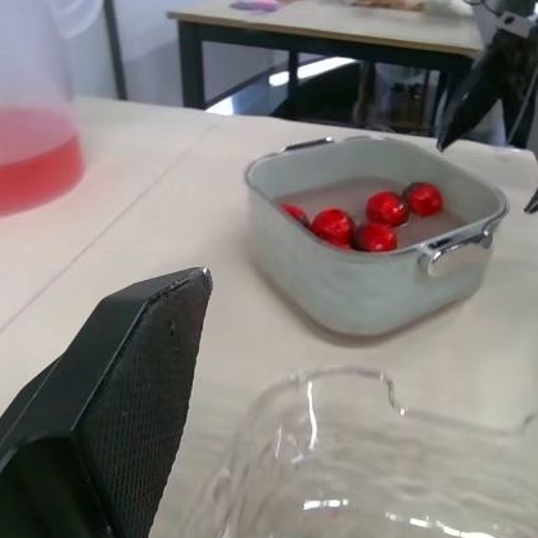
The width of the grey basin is 6.5 inches.
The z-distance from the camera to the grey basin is 11.9 inches.
